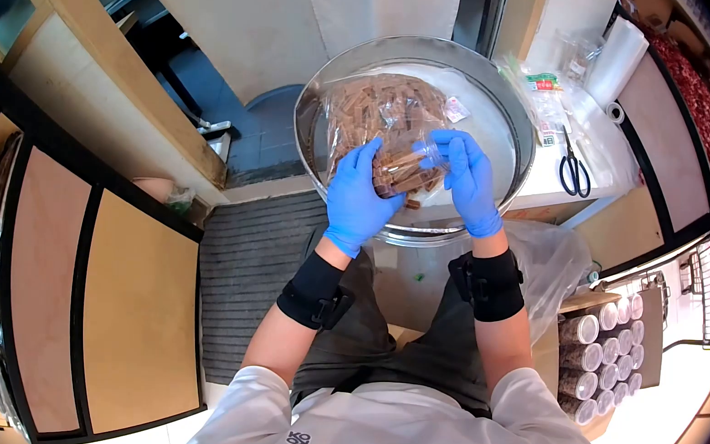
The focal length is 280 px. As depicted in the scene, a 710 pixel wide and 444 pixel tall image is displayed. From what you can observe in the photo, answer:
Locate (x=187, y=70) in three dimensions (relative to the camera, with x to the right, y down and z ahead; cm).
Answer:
(-100.5, -93.9, 130.6)

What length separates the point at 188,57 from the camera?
55.32 inches

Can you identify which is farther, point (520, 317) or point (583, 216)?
point (583, 216)

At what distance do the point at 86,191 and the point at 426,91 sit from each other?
86.5cm

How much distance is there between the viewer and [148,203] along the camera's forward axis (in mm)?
734

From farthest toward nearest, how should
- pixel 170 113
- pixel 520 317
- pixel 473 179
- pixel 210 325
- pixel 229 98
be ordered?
pixel 229 98
pixel 210 325
pixel 170 113
pixel 520 317
pixel 473 179

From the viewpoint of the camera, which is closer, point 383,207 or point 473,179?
point 473,179

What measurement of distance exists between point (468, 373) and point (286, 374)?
32.8cm

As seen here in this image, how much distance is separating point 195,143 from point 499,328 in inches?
39.76

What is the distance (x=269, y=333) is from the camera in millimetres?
355

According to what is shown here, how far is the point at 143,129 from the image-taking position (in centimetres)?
63.7

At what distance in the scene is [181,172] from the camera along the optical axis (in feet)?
2.851

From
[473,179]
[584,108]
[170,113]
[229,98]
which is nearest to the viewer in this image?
[473,179]

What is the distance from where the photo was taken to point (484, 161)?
12.38 inches

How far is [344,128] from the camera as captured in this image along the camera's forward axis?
1.418 feet

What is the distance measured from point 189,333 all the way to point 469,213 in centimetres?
103.9

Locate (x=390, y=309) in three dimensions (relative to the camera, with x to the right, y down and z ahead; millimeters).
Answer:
(132, 320, 990)

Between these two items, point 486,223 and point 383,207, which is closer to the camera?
point 486,223

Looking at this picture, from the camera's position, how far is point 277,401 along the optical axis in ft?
0.924

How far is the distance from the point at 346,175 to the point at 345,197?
0.031 meters

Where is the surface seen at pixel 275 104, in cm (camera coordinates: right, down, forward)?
(-35.4, -53.7, 116.4)

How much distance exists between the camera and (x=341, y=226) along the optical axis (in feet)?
1.237

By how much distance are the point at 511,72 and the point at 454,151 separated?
1.137 ft
